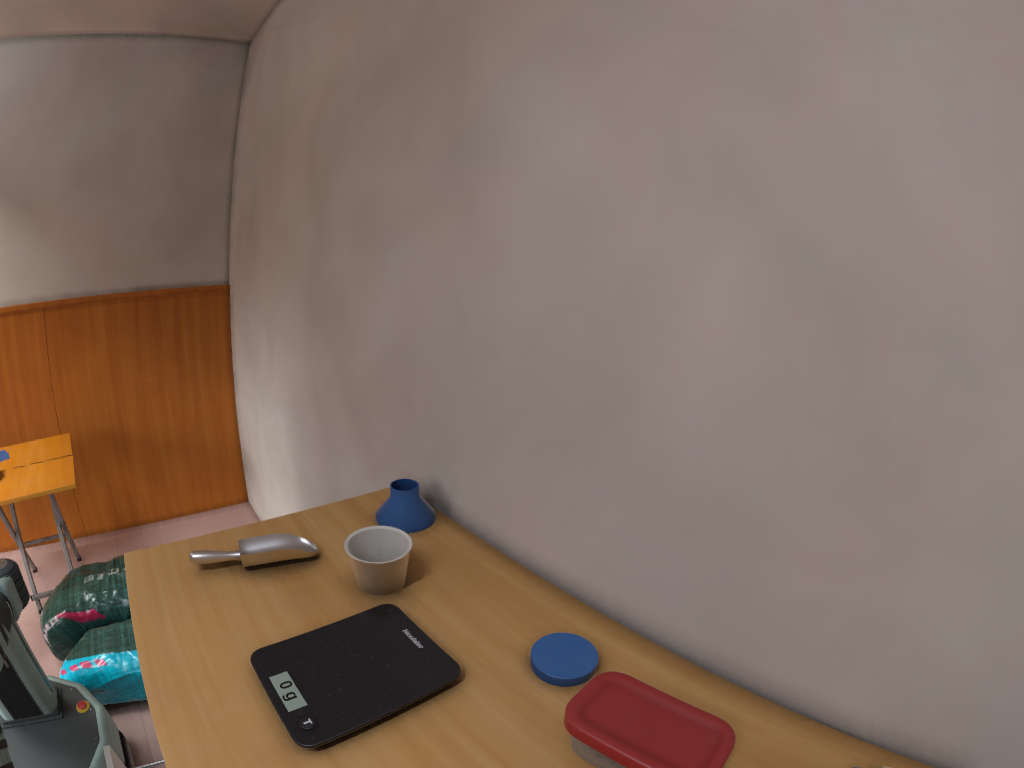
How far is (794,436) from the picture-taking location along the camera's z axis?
43.1 centimetres

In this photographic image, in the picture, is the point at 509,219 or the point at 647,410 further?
the point at 509,219

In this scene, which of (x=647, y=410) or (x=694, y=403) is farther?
(x=647, y=410)

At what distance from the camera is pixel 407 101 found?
0.844m

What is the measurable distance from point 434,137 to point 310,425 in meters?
0.984

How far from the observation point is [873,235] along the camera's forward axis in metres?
0.345

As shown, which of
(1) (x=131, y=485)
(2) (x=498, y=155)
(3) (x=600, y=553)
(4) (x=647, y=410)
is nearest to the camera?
(4) (x=647, y=410)

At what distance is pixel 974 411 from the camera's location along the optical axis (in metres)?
0.291

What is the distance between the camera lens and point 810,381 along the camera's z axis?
413 millimetres

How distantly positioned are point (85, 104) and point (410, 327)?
2.278 m

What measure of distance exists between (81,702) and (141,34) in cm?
280.9

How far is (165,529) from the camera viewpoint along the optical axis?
6.765 feet

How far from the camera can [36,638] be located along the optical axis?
107.4cm

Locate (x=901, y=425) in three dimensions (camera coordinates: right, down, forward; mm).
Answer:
(361, 38, 347)

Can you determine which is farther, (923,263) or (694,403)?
(694,403)

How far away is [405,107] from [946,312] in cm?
94.9

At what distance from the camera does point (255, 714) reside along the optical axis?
401 mm

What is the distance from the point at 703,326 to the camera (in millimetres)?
494

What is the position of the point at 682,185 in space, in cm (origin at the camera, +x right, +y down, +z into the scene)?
(18.9, -22.0, 48.4)

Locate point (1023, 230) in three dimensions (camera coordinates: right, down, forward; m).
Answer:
(0.439, -0.132, 0.233)

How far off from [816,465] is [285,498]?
6.246 feet

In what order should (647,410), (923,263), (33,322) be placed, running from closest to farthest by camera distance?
(923,263) → (647,410) → (33,322)

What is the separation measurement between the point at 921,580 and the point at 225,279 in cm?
276.2
